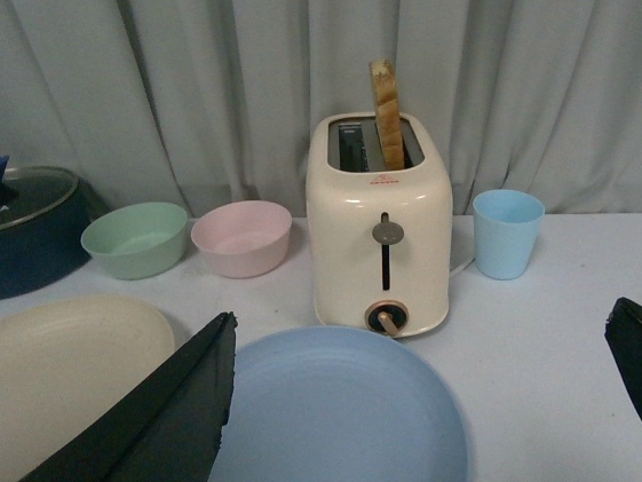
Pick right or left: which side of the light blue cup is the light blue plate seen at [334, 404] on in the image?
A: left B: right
A

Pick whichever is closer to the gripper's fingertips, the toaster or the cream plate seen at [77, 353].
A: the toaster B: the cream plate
A

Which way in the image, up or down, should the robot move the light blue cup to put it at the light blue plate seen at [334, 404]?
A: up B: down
B

